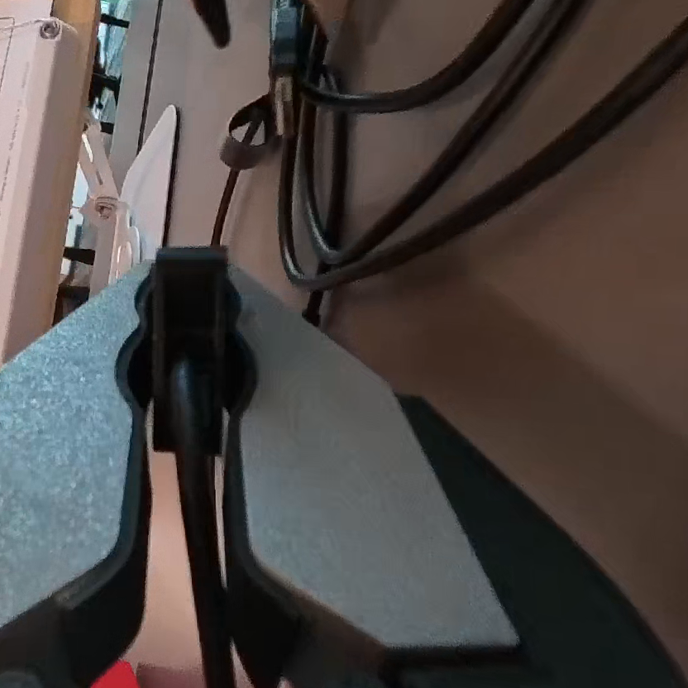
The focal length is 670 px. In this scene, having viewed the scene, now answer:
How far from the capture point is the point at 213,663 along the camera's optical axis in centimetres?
9.2

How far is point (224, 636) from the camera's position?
0.090m

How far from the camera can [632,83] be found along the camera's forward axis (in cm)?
12.2

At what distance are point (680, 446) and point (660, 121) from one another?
53 millimetres

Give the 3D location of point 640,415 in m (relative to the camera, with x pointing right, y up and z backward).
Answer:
(0.044, -0.011, -0.119)

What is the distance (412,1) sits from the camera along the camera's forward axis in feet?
0.643

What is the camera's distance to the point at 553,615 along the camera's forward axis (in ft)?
0.242

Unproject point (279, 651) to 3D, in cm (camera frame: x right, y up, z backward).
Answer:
(-0.8, -3.3, -7.3)

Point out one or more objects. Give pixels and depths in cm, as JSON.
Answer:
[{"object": "black USB hub", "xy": [188, 341], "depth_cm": 9.8}, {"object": "plug", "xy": [285, 53], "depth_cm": 20.4}]

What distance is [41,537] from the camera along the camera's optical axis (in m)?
0.069

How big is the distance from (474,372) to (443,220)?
3.4 centimetres

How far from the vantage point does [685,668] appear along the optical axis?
10.8 centimetres

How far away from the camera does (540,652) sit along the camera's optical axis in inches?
2.75

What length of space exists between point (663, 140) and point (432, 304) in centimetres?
5.9

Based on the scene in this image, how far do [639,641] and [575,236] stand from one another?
0.080m
